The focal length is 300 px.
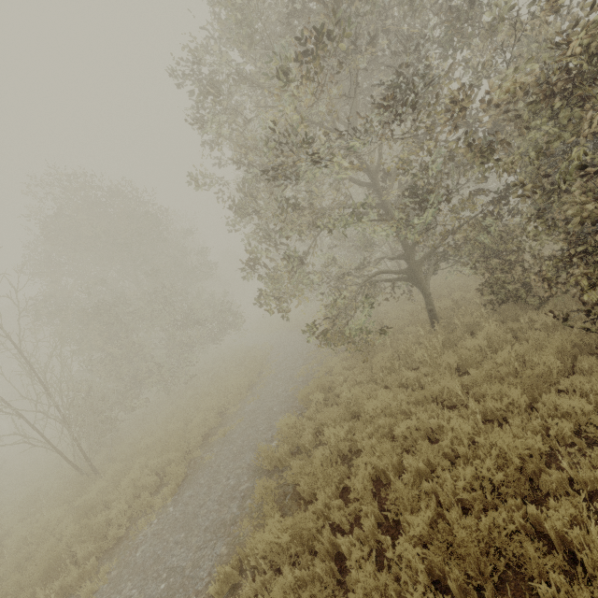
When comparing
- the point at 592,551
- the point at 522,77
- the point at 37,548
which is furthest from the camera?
the point at 37,548

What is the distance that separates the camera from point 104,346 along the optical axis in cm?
1600

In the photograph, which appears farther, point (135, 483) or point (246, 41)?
point (135, 483)

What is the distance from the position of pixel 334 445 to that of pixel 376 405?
1326 millimetres

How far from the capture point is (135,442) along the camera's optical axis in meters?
12.4

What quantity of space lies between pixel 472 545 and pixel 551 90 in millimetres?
5684

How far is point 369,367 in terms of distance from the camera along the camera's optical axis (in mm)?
9172

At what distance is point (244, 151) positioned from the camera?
24.8 feet

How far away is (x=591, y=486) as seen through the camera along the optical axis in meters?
3.71

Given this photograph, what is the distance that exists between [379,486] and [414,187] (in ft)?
19.8

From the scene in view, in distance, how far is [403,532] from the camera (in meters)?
4.29

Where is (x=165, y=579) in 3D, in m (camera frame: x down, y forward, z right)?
(5.05, 5.38, -2.40)

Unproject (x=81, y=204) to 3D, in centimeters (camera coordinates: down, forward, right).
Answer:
(-560, 1766, -1283)

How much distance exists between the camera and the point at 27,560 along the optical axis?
26.1ft

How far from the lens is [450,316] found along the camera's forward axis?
10219 millimetres

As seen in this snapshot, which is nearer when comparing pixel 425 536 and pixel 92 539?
pixel 425 536

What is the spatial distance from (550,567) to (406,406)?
145 inches

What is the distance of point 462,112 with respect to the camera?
4.68 metres

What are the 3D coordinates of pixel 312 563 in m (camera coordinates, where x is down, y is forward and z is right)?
(3.88, 4.38, 0.20)

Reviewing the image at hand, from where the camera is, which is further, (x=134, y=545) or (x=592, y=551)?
(x=134, y=545)

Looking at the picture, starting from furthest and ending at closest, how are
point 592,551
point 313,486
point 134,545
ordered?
1. point 134,545
2. point 313,486
3. point 592,551

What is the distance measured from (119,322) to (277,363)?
8235mm

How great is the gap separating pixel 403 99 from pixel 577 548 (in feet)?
22.5
